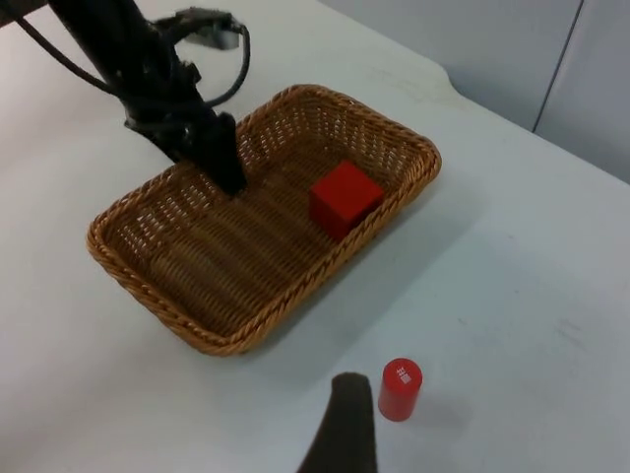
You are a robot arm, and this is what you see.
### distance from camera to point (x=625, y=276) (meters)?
0.565 meters.

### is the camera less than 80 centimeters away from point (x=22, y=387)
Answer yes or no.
Yes.

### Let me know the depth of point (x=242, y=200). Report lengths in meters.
0.612 meters.

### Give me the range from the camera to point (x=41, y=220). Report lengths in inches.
24.1 inches.

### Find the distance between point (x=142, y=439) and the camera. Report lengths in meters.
0.478 meters.

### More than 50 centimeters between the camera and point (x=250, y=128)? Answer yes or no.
Yes.

